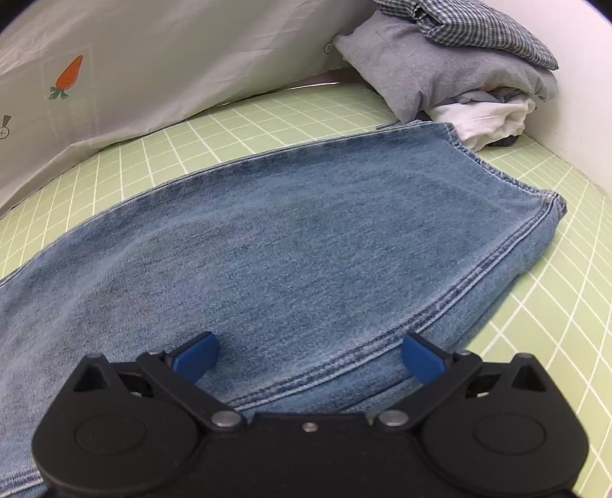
What's the distance to point (134, 426) from the camera position? Reply in plain English.
=> The depth of point (134, 426) is 4.6 cm.
When you look at this photo, can you tell me which of the two, the flat leg at (290, 238) or point (348, 382), is positioned farther away from the camera that took it? Reply in plain English.
=> Of the flat leg at (290, 238) and point (348, 382), the one with the larger depth is the flat leg at (290, 238).
Let me know the depth of point (173, 388). Reply in plain English.
=> In camera coordinates, point (173, 388) has a depth of 6.5 cm.
How far from the flat leg at (290, 238) is point (284, 252)? Reply in plain English.
=> The 3D distance between point (284, 252) and the flat leg at (290, 238) comes to 1.3 cm.
